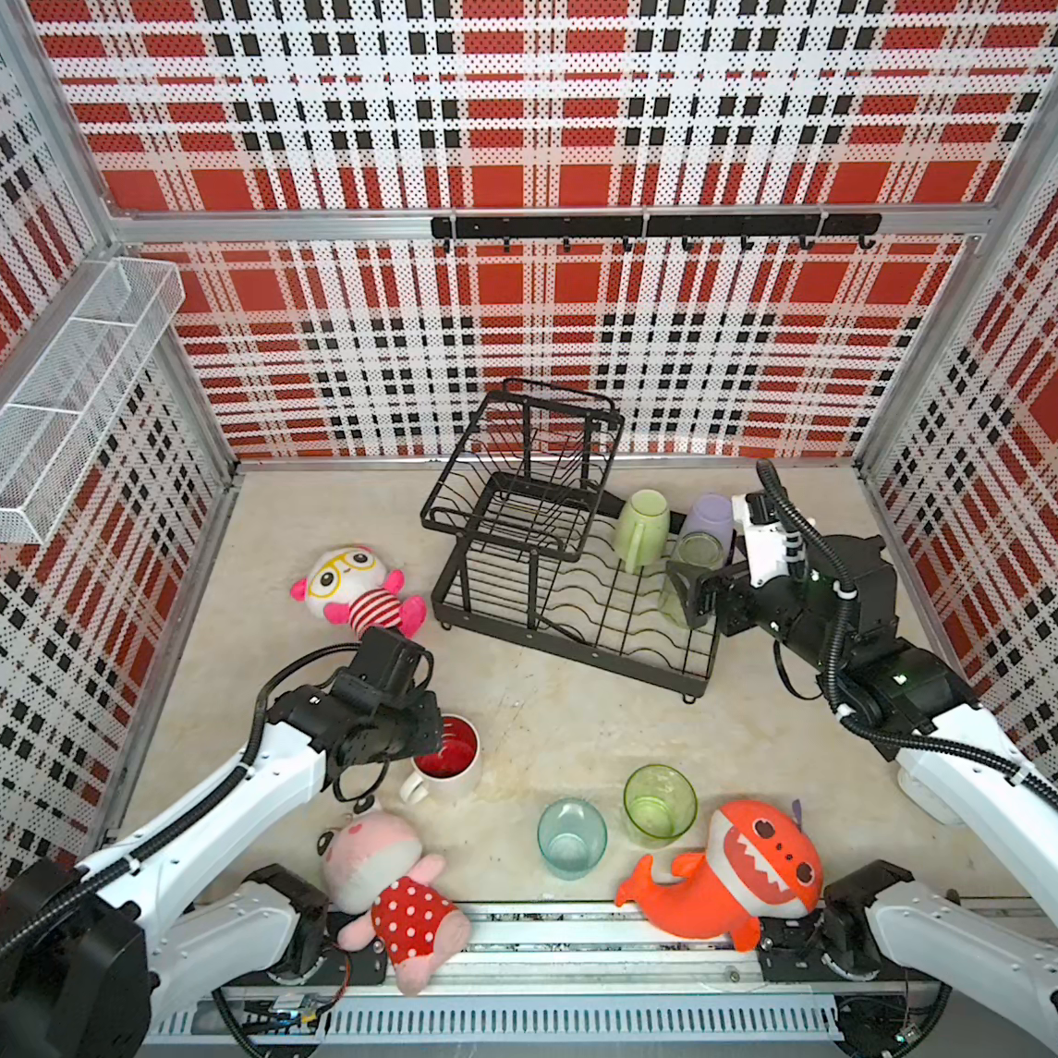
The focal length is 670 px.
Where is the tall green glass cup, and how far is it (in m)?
(688, 546), 0.916 m
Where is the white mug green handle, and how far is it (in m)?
(641, 531), 0.991 m
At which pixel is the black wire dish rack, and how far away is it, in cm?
(536, 557), 81.3 cm
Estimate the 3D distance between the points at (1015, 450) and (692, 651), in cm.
50.9
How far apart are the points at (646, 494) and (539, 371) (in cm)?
29.9
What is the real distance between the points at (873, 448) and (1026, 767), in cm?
85.9
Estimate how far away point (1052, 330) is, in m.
0.839
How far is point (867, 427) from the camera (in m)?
1.211
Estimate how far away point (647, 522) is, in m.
1.002
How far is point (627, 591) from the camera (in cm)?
103.3
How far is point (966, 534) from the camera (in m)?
1.010
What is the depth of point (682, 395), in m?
1.196
